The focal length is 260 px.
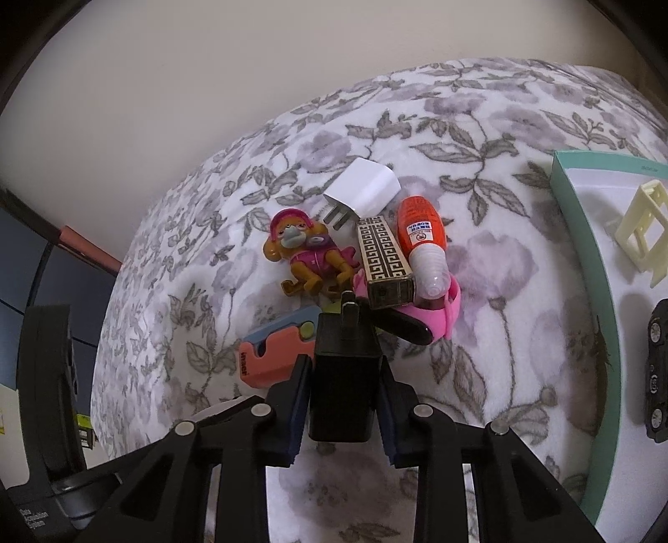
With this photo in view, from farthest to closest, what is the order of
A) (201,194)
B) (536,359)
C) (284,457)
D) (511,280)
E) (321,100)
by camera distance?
(201,194), (321,100), (511,280), (536,359), (284,457)

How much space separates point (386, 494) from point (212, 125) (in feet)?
2.04

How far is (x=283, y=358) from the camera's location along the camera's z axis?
14.9 centimetres

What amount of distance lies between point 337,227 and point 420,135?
0.12m

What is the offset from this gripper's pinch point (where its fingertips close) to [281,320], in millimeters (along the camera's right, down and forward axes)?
(-38, -19, 33)

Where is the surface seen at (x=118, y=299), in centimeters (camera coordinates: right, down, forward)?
(-54.5, 1.3, 46.2)

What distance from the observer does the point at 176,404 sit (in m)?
0.21

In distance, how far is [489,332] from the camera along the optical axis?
11.9cm

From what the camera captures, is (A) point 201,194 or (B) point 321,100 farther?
(A) point 201,194

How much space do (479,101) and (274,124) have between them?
0.33 m

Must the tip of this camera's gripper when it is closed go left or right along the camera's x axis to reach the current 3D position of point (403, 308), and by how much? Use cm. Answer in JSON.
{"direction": "right", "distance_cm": 2.8}

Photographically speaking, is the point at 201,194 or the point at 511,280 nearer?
the point at 511,280

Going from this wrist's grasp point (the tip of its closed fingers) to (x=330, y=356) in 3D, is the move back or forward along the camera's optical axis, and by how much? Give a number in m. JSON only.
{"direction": "back", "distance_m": 0.030}

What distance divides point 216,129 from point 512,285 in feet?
1.88

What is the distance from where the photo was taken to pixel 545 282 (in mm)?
110

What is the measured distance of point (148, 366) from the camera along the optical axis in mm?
268

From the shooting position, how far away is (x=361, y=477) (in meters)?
0.12

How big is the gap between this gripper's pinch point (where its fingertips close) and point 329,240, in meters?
0.08

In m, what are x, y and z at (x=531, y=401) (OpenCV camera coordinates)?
(0.097, 0.054, 0.094)

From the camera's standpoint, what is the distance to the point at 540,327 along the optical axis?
10.5 centimetres

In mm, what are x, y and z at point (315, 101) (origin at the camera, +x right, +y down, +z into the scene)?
(-37, -310, 326)

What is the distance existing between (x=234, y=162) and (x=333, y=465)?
43.9cm

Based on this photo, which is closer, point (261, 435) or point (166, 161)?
point (261, 435)

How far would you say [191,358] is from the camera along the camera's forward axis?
0.22m

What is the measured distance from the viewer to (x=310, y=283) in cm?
15.3

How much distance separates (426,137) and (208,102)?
1.450 feet

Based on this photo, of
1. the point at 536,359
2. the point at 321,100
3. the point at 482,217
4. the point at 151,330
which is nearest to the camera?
the point at 536,359
